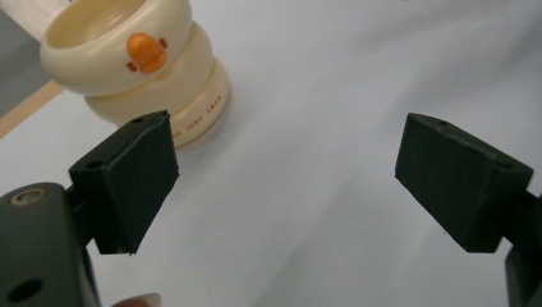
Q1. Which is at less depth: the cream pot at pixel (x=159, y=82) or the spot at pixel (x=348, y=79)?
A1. The cream pot at pixel (x=159, y=82)

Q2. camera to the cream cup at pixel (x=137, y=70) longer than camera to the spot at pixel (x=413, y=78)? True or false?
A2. False

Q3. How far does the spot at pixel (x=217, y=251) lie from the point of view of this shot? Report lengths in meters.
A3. 0.174 meters

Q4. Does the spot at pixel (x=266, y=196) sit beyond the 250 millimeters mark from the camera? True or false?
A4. False

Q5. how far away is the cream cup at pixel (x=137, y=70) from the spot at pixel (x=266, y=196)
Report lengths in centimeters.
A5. 11.0 centimeters

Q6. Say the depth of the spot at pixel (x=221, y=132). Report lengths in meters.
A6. 0.228 meters

